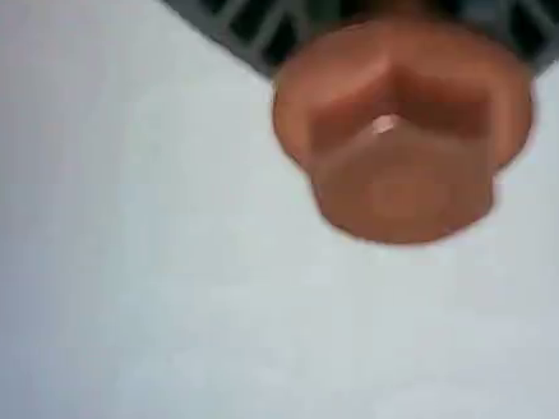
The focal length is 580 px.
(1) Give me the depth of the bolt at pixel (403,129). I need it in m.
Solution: 0.066 m
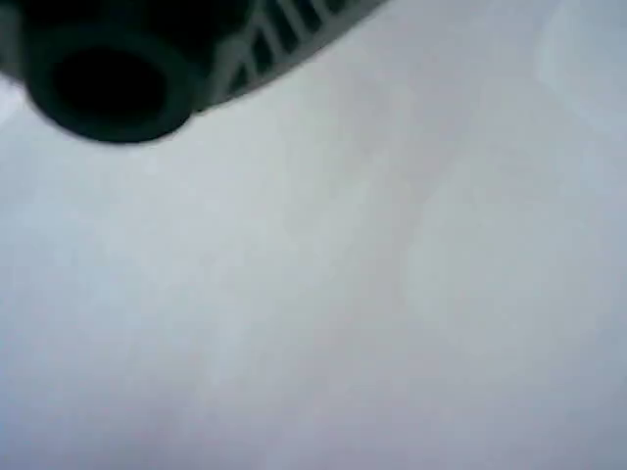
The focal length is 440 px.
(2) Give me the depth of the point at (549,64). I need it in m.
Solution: 0.189 m
